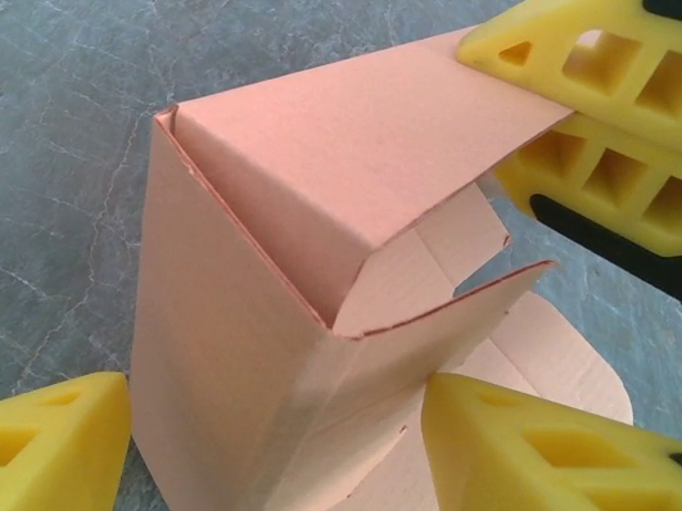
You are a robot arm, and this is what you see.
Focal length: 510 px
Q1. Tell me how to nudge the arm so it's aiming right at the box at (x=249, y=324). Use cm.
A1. Left: 0.4 cm / up: 2.8 cm.

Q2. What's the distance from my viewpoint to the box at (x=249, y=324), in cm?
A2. 6.9 cm.

